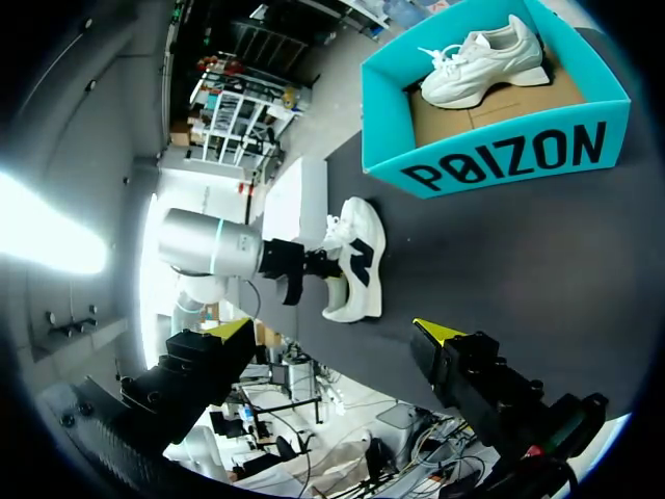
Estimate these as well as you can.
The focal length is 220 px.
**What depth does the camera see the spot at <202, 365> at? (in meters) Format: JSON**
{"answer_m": 0.059}

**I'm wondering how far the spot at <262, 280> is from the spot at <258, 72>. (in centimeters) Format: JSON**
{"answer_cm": 335.3}

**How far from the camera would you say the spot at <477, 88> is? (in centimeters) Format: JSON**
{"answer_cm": 25.0}

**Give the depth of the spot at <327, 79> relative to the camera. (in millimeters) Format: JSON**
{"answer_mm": 2542}

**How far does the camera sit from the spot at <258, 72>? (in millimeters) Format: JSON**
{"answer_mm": 2561}

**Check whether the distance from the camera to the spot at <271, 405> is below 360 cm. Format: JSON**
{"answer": true}

